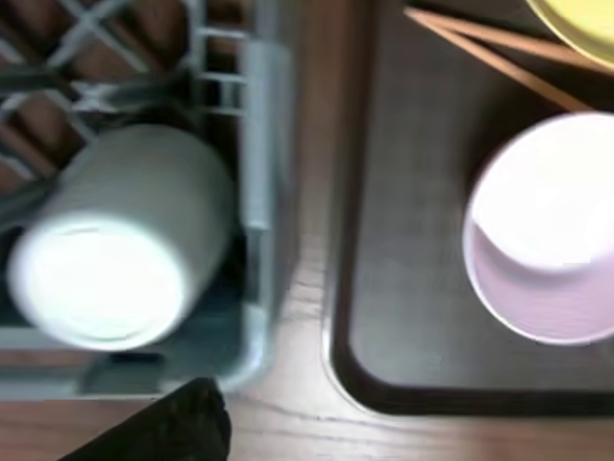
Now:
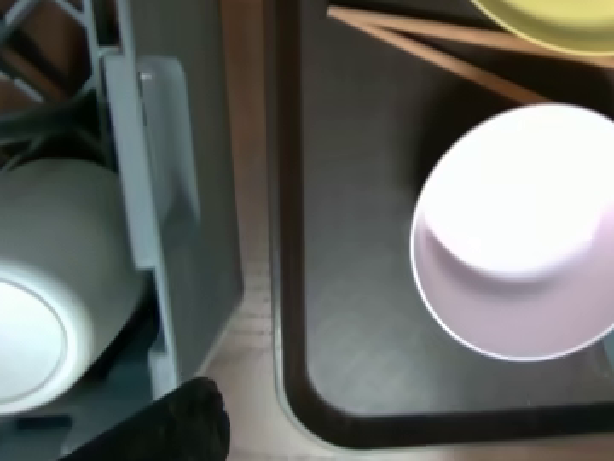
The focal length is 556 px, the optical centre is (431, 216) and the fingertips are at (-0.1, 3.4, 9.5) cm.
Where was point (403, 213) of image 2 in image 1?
[455, 201]
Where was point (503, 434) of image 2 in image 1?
[519, 411]
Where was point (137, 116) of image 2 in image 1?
[264, 96]
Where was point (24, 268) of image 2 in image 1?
[141, 227]
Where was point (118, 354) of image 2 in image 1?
[195, 308]
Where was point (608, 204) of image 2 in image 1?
out of view
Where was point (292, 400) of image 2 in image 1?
[335, 364]
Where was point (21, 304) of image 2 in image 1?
[134, 257]
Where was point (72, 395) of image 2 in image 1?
[164, 339]
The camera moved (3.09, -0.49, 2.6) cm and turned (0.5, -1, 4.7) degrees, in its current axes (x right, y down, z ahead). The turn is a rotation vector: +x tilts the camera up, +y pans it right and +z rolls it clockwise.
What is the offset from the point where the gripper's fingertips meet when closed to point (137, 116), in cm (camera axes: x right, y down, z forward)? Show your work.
Match in image 1: (264, 96)
Lens distortion: small
Without the rotation = (264, 96) rotated by (-0.5, 1, -4.7) degrees = (266, 115)
Shift in x = 266 - 137 = 129 px
Pixels from centre = 266 - 431 = -165 px
Depth = (focal length · move right - pixels from centre · move ahead) / shift = (556 · 3.09 - (-165) · 2.6) / 129 = (1718.04 - (-429)) / 129 = 2147.04 / 129 = 16.6 cm
Right of the camera = (x - centre x) · depth / focal length = (137 - 431) · 16.6 / 556 = -8.8 cm
Down from the camera = (y - centre y) · depth / focal length = (116 - 216) · 16.6 / 556 = -3.0 cm
Offset = (right, down, depth) - fingertips = (-8.8, -3.0, 16.6) - (-0.1, 3.4, 9.5) = (-8.7, -6.4, 7.1) cm
Between the fingers? no
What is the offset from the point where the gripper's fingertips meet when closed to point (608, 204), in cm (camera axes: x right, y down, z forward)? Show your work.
Match in image 1: out of view, so can't triangulate
Depth by eye ≈ 28.4 cm
Right of the camera = (x - centre x) · depth / focal length = (608 - 431) · 28.4 / 556 = 9.0 cm
Down from the camera = (y - centre y) · depth / focal length = (204 - 216) · 28.4 / 556 = -0.6 cm
Offset = (right, down, depth) - fingertips = (9.0, -0.6, 28.4) - (-0.1, 3.4, 9.5) = (9.1, -4.0, 18.9) cm
Between the fingers? no
